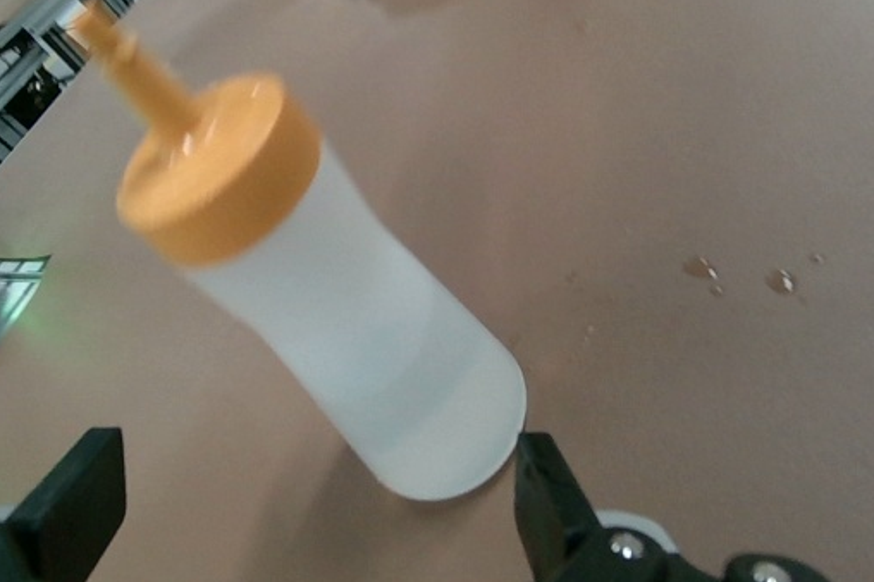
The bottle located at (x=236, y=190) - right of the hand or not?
Nope.
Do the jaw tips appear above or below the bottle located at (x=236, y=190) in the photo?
Below.
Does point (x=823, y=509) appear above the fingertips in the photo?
Nope.
